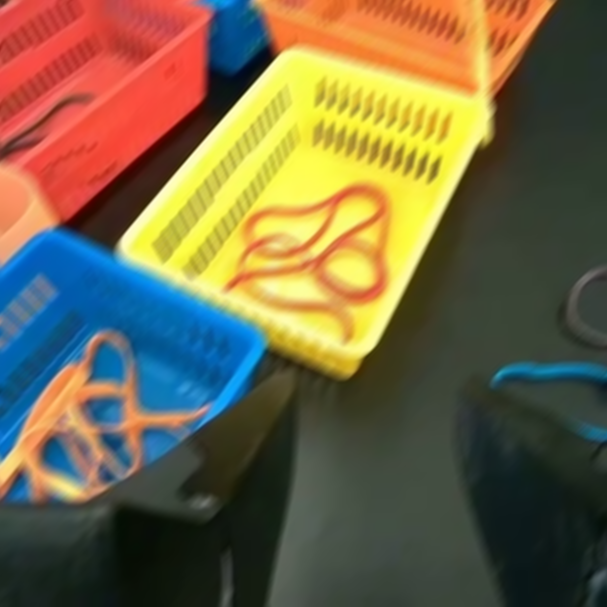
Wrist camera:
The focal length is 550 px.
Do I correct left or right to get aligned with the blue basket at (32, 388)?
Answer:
left
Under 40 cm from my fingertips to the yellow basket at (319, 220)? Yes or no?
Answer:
Yes.
